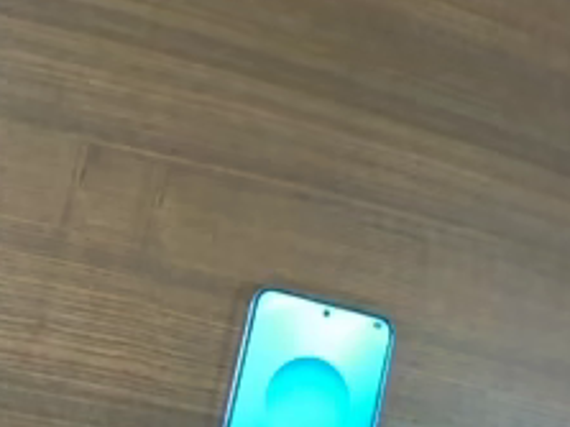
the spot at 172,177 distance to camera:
37.0 cm
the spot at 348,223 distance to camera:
40.1 cm
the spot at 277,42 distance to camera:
39.9 cm
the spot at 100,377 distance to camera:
34.6 cm
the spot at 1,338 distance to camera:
33.2 cm
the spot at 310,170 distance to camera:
39.7 cm
